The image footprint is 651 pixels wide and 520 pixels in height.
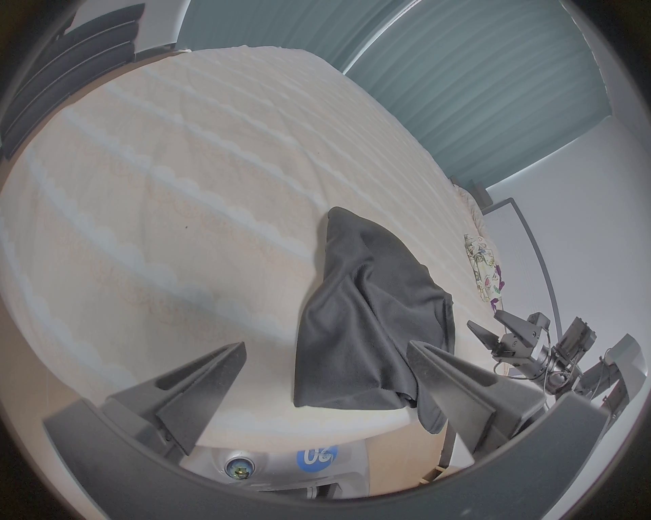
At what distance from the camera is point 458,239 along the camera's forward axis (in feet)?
1.99

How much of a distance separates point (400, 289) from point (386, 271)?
34 millimetres

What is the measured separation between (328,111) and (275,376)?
19.65 inches

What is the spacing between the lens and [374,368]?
155 millimetres

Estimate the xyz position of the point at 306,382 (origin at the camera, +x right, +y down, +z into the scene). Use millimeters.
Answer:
(-14, 97, 122)

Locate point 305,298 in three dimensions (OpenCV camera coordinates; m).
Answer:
(-0.017, 0.034, 0.154)

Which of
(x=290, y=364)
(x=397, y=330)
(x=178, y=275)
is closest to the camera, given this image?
(x=178, y=275)

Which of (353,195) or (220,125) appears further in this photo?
(353,195)

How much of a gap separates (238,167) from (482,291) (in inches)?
35.74

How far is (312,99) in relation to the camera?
325mm

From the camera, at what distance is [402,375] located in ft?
0.50

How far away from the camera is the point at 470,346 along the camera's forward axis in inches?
14.89

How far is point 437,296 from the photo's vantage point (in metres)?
0.27

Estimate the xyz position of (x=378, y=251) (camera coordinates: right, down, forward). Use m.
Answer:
(0.058, -0.010, 0.185)

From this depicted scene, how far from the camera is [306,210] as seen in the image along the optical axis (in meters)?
0.19

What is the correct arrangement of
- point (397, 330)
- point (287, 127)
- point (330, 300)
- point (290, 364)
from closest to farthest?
point (290, 364) < point (330, 300) < point (397, 330) < point (287, 127)

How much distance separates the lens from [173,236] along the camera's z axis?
10.7cm

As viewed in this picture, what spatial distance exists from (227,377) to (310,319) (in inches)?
3.27

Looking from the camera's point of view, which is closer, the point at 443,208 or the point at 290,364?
the point at 290,364

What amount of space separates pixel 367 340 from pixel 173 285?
0.556 ft

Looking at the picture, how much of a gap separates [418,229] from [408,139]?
76.5cm

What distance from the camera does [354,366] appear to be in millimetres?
145

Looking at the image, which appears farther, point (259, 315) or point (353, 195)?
point (353, 195)
